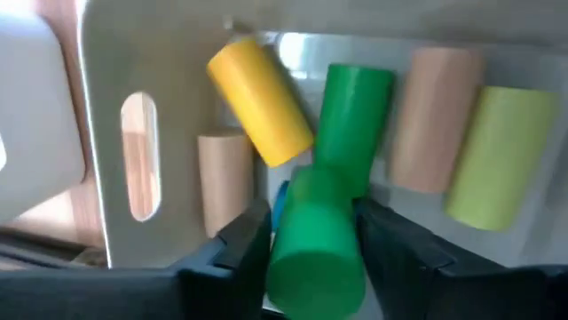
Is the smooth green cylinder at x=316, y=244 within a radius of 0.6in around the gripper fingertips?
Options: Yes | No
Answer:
No
